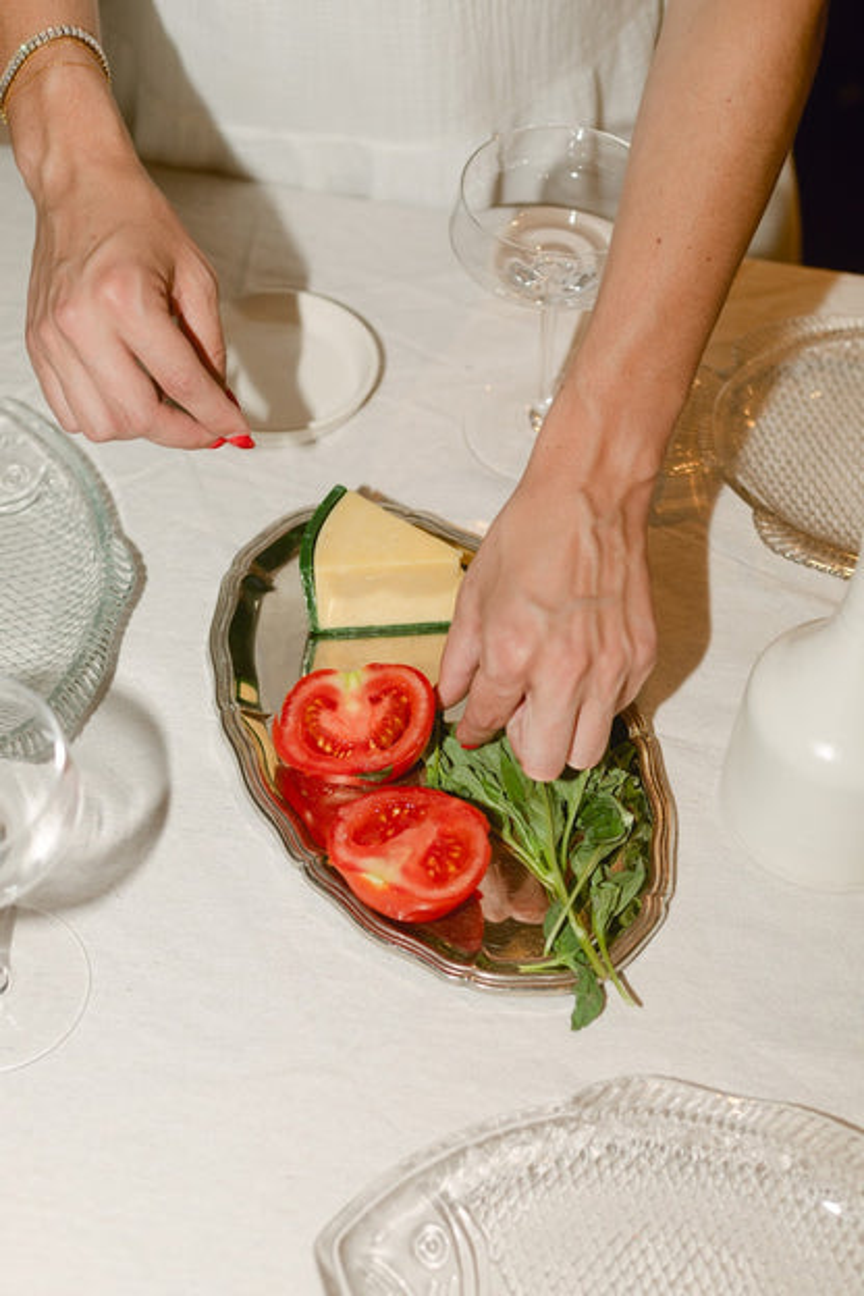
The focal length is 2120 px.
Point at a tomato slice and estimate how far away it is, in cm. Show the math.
Position in the image: (410, 850)
Endpoints: (329, 844), (489, 858)
Size in the image = √((489 − 329)² + (858 − 844)²) = 161 px
Physical size ≈ 6.5 cm
Depth = focal length × physical size ÷ size in the image = 2120 × 6.5 ÷ 161 = 85.6 cm
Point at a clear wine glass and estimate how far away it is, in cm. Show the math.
Position in the image: (534, 254)
Endpoints: (501, 470), (555, 129)
Size in the image = √((555 − 501)² + (470 − 129)²) = 345 px
Physical size ≈ 16.6 cm
Depth = focal length × physical size ÷ size in the image = 2120 × 16.6 ÷ 345 = 102.0 cm
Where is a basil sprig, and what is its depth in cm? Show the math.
Position in the image: (565, 848)
Endpoints: (505, 738), (632, 1002)
Size in the image = √((632 − 505)² + (1002 − 738)²) = 293 px
Physical size ≈ 12.1 cm
Depth = focal length × physical size ÷ size in the image = 2120 × 12.1 ÷ 293 = 87.5 cm
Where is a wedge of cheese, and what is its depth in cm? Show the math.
Position in the image: (374, 570)
Endpoints: (304, 543), (455, 599)
Size in the image = √((455 − 304)² + (599 − 543)²) = 161 px
Physical size ≈ 7.3 cm
Depth = focal length × physical size ÷ size in the image = 2120 × 7.3 ÷ 161 = 96.1 cm
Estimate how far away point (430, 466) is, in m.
1.04
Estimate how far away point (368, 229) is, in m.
1.15
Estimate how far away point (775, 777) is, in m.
0.86
